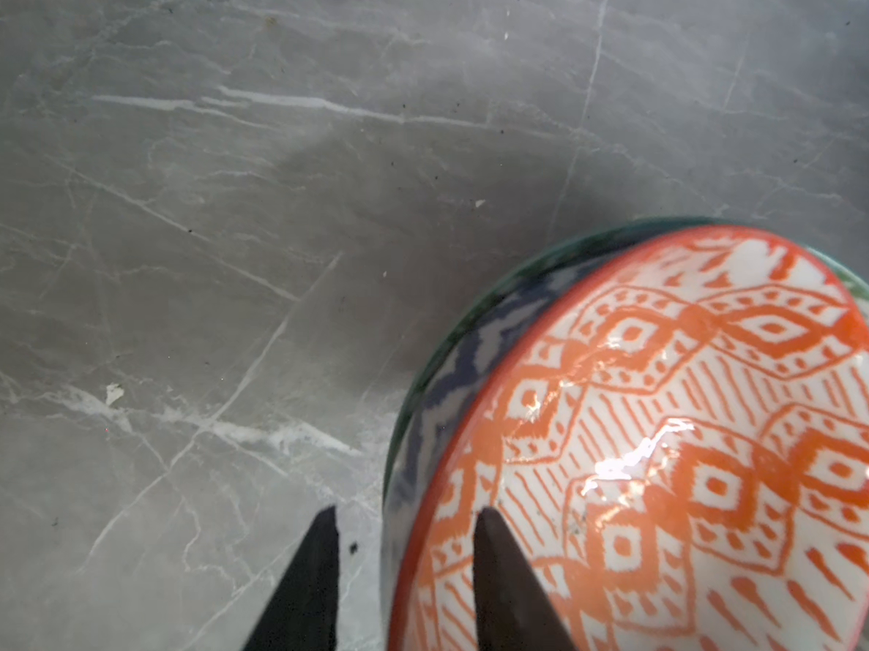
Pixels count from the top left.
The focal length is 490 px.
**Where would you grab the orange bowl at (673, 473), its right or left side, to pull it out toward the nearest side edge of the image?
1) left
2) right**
2

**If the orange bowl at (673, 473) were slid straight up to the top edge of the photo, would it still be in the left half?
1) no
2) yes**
1

